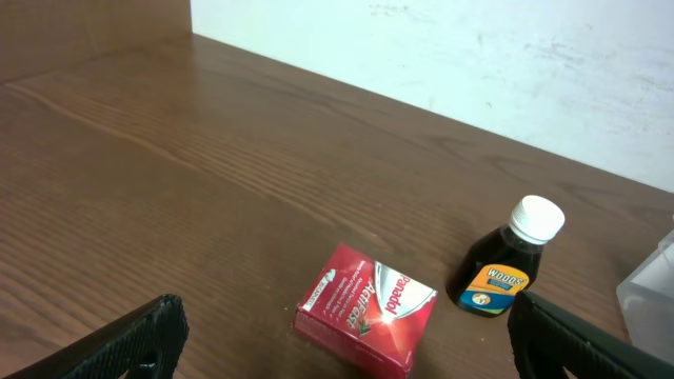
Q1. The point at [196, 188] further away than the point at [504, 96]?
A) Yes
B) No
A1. B) No

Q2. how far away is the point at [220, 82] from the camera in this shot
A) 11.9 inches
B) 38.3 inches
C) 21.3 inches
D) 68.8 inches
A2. C) 21.3 inches

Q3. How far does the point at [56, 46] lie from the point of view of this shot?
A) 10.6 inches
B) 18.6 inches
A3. B) 18.6 inches

